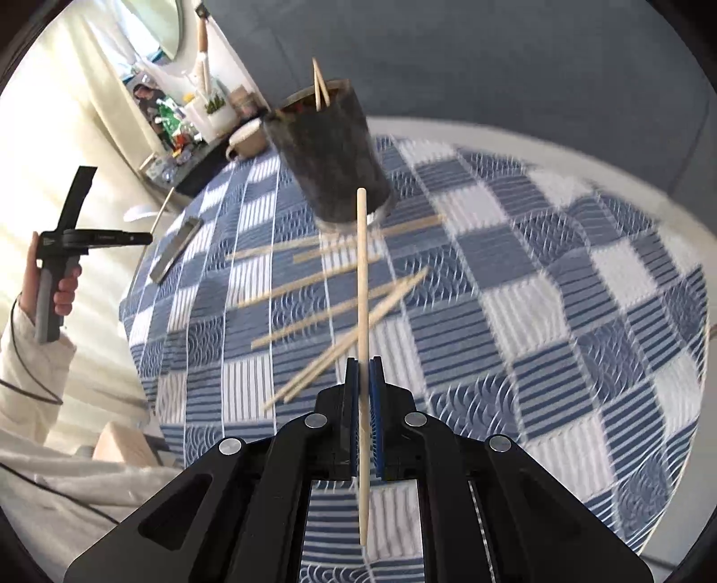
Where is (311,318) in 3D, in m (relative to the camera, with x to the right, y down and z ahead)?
(-0.049, 0.021, 0.289)

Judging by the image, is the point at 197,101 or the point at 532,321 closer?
the point at 532,321

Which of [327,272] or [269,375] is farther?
[327,272]

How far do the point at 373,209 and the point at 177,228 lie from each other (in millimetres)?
513

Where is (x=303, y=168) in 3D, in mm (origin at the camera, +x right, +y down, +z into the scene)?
(-56, -134, 258)

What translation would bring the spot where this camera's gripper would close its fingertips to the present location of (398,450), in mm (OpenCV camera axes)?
(10, 7, -59)

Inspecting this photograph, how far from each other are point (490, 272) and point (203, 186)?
69.3 centimetres

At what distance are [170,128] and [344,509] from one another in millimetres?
1329

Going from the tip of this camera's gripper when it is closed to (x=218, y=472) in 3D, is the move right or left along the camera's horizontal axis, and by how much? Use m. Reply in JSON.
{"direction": "left", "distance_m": 0.037}

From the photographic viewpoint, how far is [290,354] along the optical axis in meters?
0.276

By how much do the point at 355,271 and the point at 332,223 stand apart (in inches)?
2.89

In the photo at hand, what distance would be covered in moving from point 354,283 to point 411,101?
0.363 m

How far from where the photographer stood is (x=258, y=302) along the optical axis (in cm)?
32.6

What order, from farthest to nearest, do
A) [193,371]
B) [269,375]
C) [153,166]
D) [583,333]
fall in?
[153,166] → [193,371] → [269,375] → [583,333]

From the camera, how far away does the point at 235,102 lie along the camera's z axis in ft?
1.861

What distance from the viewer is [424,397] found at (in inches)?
8.44

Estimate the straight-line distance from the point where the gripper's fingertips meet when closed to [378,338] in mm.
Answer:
126

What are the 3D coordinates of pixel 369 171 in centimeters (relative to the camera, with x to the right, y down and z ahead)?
(1.3, -13.7, 27.8)

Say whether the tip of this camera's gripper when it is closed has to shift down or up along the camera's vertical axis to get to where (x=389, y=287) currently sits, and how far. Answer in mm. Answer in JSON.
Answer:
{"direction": "up", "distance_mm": 47}

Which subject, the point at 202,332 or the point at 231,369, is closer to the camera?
the point at 231,369

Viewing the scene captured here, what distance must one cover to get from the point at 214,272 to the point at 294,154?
24.1cm

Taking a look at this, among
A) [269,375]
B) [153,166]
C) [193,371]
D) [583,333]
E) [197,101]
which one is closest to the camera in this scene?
[583,333]

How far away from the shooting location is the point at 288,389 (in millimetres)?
256

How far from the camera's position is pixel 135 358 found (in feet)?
1.213

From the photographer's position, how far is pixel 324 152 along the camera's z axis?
239 mm

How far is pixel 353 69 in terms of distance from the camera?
38.3cm

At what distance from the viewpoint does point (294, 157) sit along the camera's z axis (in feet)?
0.805
